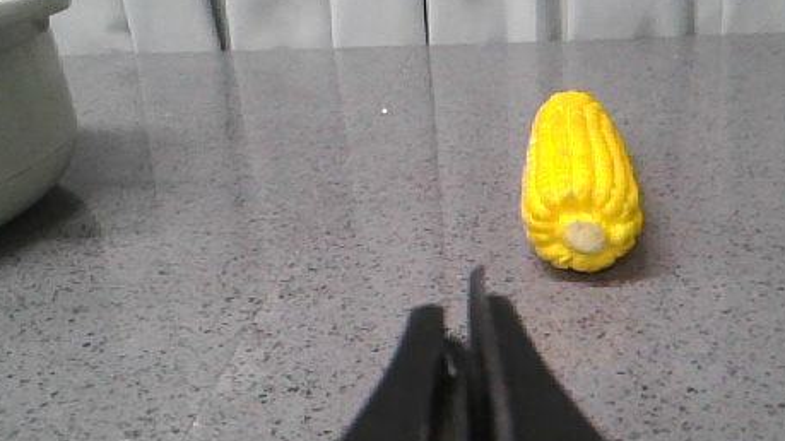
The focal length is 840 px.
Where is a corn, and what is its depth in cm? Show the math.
Location: (580, 185)
Opposite edges: (522, 181), (637, 181)
Size in pixels = 637 − 522 = 115 px
Actual size ≈ 5.0 cm
Distance = focal length × actual size / size in pixels = 840 × 5.0 / 115 = 36.5 cm
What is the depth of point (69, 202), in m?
0.470
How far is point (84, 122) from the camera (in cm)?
61.4
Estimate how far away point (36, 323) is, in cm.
35.0
